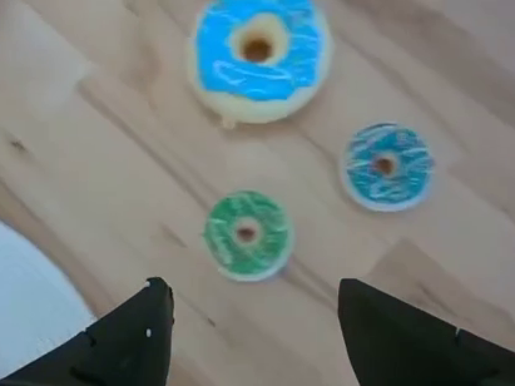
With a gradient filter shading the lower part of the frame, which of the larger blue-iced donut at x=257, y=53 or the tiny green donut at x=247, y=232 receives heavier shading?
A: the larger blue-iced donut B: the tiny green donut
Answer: B
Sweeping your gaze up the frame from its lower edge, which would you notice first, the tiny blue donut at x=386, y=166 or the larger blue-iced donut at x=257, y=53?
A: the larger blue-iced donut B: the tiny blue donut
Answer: B
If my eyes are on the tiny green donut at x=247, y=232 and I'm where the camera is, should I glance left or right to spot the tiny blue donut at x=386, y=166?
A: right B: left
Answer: A
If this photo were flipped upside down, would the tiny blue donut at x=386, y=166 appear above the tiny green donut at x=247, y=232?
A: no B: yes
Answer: A
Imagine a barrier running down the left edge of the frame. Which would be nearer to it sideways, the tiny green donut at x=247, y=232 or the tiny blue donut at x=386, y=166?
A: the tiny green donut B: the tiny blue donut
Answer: A
